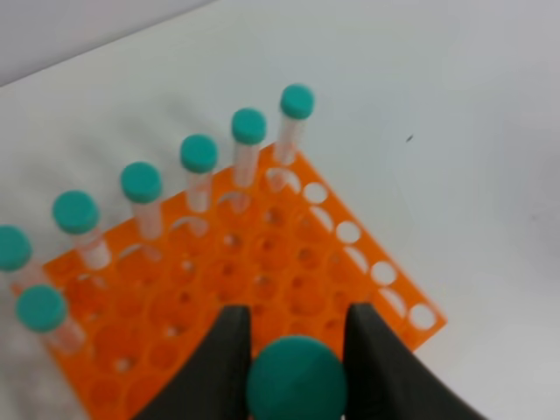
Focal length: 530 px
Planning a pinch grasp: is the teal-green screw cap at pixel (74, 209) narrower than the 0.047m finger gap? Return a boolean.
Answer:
true
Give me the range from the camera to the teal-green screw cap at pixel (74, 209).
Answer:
The teal-green screw cap at pixel (74, 209) is at a depth of 26.6cm.
